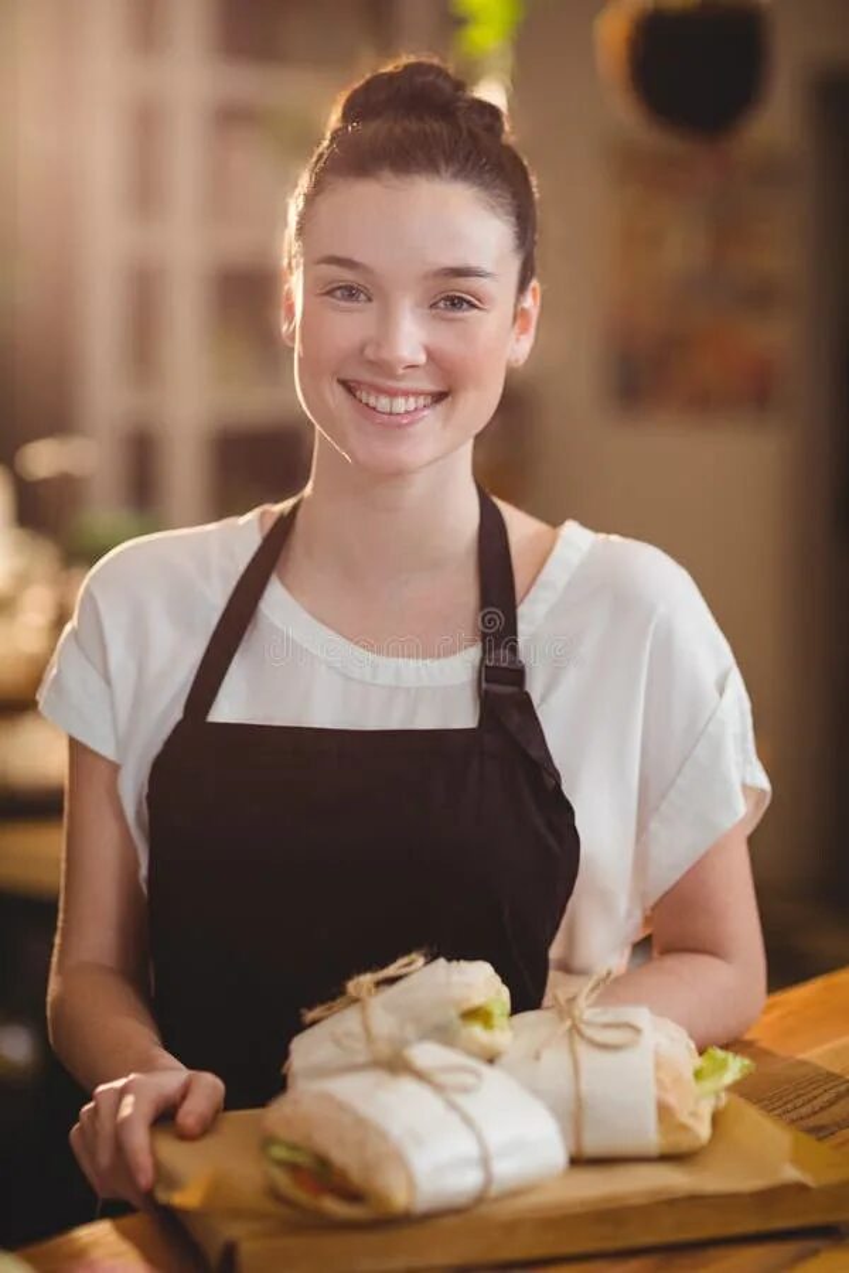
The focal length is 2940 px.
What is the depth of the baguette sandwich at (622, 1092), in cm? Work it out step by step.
Edges: (499, 1065), (745, 1065)
Real span ≈ 12.4 cm
Apparent span = 745 - 499 = 246 px
Distance = focal length × real span / apparent span = 2940 × 12.4 / 246 = 148.2 cm
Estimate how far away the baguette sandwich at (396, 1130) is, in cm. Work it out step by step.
Edges: (274, 1184), (544, 1104)
Real span ≈ 13.5 cm
Apparent span = √((544 - 274)² + (1184 - 1104)²) = 282 px
Distance = focal length × real span / apparent span = 2940 × 13.5 / 282 = 140.7 cm
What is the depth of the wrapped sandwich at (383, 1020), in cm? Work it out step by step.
Edges: (289, 1045), (510, 1020)
Real span ≈ 11.3 cm
Apparent span = √((510 - 289)² + (1045 - 1020)²) = 222 px
Distance = focal length × real span / apparent span = 2940 × 11.3 / 222 = 149.6 cm
